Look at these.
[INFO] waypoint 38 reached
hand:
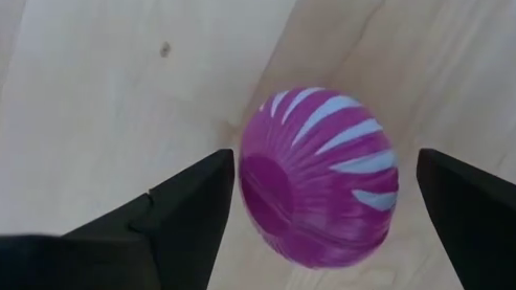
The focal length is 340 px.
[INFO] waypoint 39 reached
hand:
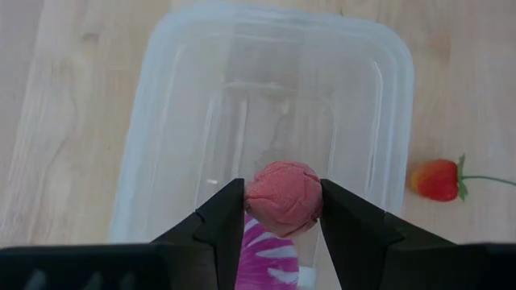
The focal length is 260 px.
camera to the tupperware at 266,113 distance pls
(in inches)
Close to 6.7 inches.
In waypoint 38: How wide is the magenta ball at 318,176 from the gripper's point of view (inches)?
roughly 1.9 inches
